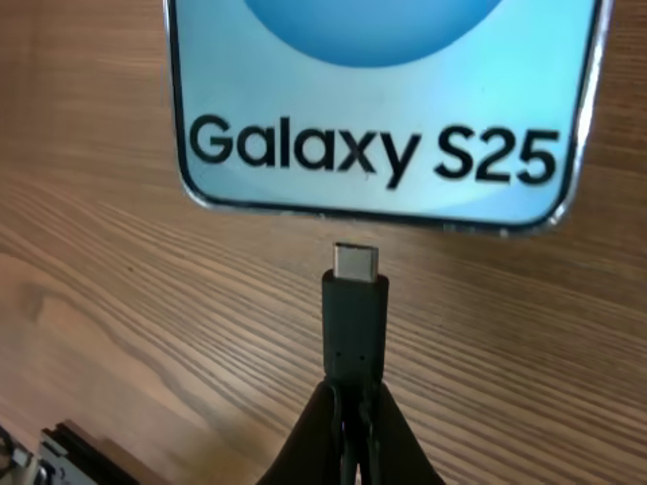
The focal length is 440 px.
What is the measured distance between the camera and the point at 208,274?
352 mm

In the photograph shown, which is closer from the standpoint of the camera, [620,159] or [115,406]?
[620,159]

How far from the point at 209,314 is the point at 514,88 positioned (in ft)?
1.059

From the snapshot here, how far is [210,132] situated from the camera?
7.6 centimetres

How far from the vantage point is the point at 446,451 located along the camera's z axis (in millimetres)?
254

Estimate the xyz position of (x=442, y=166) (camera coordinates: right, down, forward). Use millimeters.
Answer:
(19, -12, 67)

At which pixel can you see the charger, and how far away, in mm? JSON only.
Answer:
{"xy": [355, 324], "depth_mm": 84}

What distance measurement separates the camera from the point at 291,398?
1.022ft

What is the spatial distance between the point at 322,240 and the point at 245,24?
23.0 cm

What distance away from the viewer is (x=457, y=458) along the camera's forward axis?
0.821 ft

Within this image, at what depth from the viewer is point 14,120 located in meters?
0.505

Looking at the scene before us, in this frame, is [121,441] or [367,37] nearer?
[367,37]

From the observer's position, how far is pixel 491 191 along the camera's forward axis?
6.6 cm

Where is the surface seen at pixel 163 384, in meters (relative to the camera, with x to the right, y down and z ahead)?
(-0.135, 0.121, 0.380)

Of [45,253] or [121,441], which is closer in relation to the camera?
[121,441]

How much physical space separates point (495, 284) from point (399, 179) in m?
0.192

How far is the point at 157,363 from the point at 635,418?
1.138 ft

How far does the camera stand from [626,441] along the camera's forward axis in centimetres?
20.6
